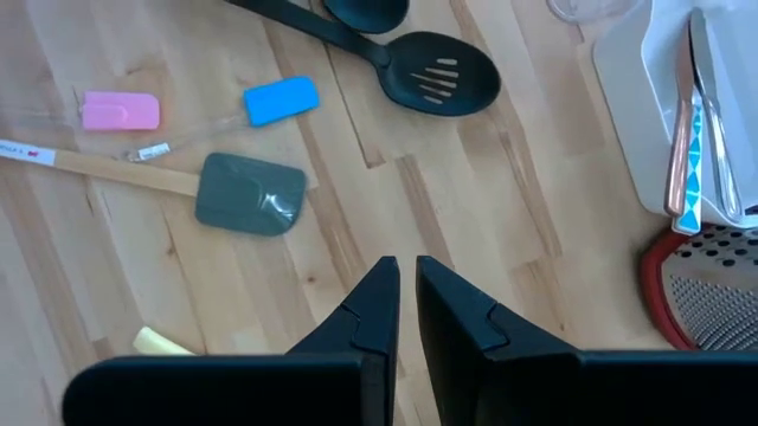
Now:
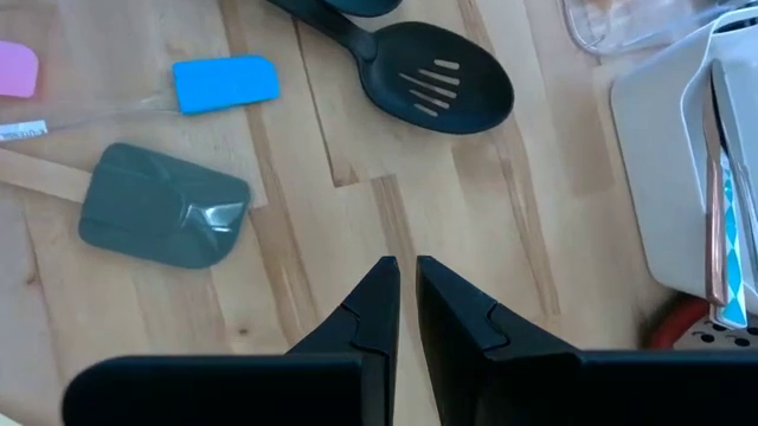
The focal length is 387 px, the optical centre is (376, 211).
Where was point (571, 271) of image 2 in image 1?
[569, 219]
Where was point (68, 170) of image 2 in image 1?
[184, 175]
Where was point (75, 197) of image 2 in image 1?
[190, 192]
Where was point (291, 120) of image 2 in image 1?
[330, 121]
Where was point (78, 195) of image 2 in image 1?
[193, 191]
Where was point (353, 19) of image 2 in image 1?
[369, 36]
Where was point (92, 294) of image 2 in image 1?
[208, 258]
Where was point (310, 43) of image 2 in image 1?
[339, 60]
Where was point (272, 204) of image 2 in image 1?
[323, 185]
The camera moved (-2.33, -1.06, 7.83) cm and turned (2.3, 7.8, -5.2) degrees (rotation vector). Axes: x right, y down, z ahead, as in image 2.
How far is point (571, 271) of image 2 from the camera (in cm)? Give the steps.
In image 1: (569, 219)
Lens distortion: small
Corrected for the turn = (569, 219) rotated by (-2.3, -7.8, 5.2) degrees = (505, 248)
Shift in x = 505 - 571 = -66 px
Pixels from centre = 505 - 376 = 129 px
Depth = (focal length · move right - pixels from centre · move ahead) / shift = (387 · (-2.33) - 129 · 7.83) / (-66) = (-901.71 - 1010.07) / (-66) = -1911.78 / (-66) = 29.0 cm
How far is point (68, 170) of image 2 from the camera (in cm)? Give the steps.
In image 1: (184, 175)
Lens distortion: small
Corrected for the turn = (184, 175) rotated by (-2.3, -7.8, 5.2) degrees = (118, 167)
Shift in x = 118 - 68 = 50 px
Pixels from centre = 118 - 376 = -258 px
Depth = (focal length · move right - pixels from centre · move ahead) / shift = (387 · (-2.33) - (-258) · 7.83) / 50 = (-901.71 - (-2020.14)) / 50 = 1118.43 / 50 = 22.4 cm
